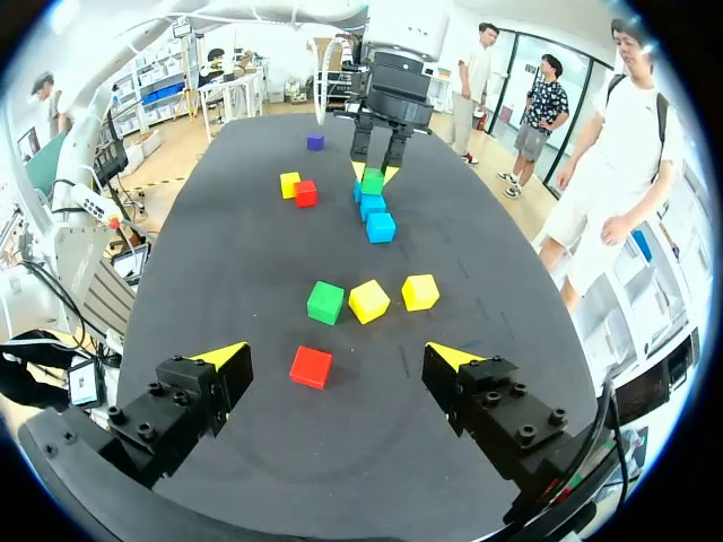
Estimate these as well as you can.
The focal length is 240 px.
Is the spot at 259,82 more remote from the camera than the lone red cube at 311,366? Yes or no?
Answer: yes
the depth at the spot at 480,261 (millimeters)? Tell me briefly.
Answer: Looking through the camera, the spot at 480,261 is about 328 mm away.
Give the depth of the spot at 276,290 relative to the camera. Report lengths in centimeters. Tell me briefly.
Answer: From the lens, the spot at 276,290 is about 26.9 cm away.
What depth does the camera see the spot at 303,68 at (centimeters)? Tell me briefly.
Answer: From the lens, the spot at 303,68 is about 280.3 cm away.
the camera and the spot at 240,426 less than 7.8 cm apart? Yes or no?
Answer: no
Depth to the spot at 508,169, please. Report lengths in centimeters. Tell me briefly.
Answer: Looking through the camera, the spot at 508,169 is about 234.8 cm away.
